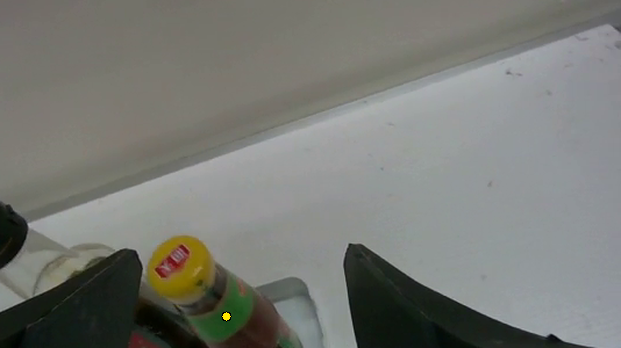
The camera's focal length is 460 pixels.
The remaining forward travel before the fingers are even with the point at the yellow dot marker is 29 millimetres.
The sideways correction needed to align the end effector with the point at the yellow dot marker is 11 millimetres left.
